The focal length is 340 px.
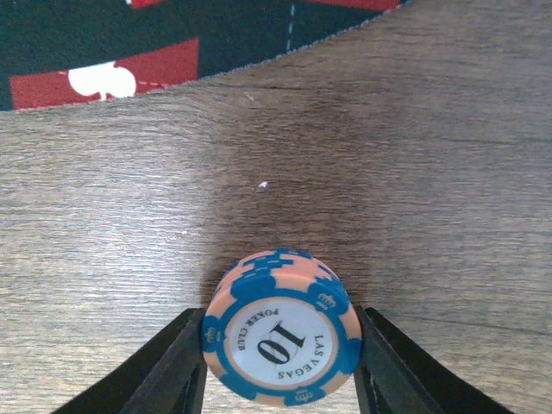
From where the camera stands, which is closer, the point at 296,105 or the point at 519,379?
the point at 296,105

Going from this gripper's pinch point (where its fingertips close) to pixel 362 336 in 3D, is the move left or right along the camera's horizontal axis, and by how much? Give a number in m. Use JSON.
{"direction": "right", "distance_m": 0.021}

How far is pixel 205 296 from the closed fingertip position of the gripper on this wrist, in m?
0.023

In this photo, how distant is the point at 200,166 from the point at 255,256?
0.028 metres

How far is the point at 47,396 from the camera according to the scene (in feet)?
0.370

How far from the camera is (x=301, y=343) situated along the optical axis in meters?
0.083

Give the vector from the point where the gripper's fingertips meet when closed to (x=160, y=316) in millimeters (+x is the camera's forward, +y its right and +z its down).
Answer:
(6, -36, -1)

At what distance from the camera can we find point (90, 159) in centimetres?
8.6

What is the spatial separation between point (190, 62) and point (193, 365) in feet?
0.234

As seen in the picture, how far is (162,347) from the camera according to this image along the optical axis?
0.069 metres

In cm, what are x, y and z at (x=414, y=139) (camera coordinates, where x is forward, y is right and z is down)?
(8.2, 3.4, -1.7)

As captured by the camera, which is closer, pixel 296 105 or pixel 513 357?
pixel 296 105

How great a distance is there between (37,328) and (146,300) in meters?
0.038

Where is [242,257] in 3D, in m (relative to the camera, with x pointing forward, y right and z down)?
(0.094, -0.009, 0.014)

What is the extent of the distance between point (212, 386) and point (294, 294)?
5.5 centimetres

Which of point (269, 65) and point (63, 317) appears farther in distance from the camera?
point (63, 317)

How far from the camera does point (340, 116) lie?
81 mm

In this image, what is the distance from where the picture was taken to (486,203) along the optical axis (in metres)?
0.087

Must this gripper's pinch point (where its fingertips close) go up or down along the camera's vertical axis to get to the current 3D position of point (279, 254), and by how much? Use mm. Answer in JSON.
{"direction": "up", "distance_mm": 22}

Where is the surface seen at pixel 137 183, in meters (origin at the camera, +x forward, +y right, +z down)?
(0.088, -0.036, -0.006)

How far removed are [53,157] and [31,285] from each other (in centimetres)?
4.1

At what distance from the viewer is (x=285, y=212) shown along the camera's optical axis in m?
0.090

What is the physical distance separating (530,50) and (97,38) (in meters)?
0.098

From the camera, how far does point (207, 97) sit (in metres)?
0.081

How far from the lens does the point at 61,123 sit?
0.275ft
